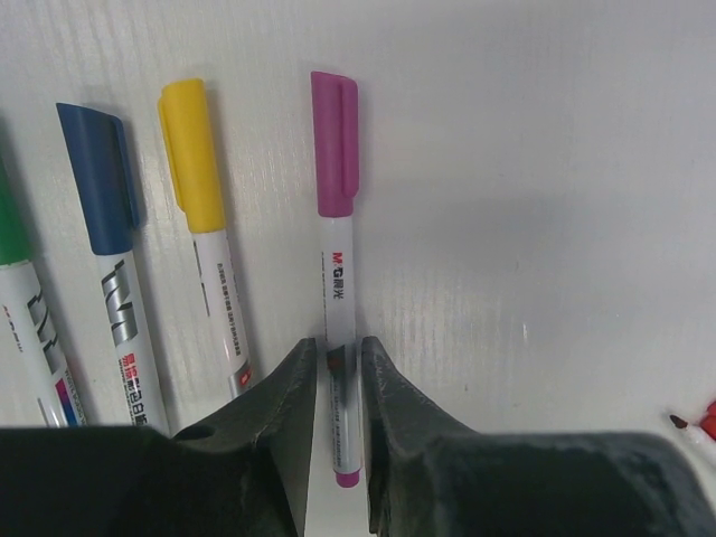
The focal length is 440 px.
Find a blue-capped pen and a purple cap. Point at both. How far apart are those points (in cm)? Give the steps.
Blue-capped pen: at (95, 140), depth ≈ 11.7 cm
Purple cap: at (333, 92), depth ≈ 12.0 cm
Difference in the image plane ≈ 6.6 cm
Depth difference = 12.0 − 11.7 = 0.3 cm
Straight-line distance = √(difference in the image plane² + depth difference²) = √(6.6² + 0.3²) = 6.6 cm
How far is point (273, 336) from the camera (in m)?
0.15
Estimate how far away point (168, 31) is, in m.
0.12
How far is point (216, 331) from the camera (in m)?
0.14
